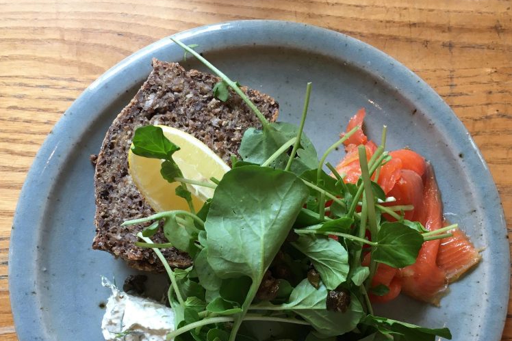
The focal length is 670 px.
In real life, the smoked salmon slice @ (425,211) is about 11.0 cm long.
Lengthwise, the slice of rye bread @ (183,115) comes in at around 11.1 cm.
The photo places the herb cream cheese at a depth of 34.8 cm.
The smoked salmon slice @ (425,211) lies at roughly 36.9 cm from the camera.
